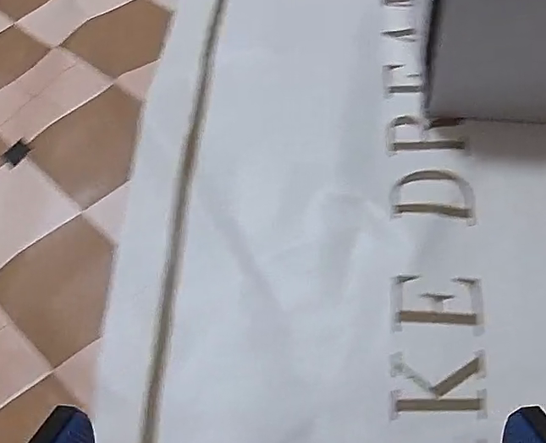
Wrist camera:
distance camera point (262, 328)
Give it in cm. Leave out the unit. 15.9
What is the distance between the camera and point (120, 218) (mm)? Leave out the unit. 183
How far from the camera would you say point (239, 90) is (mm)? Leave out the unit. 201
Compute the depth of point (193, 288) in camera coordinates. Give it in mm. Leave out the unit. 167
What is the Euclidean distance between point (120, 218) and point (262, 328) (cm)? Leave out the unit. 6.7
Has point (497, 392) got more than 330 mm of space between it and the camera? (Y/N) N
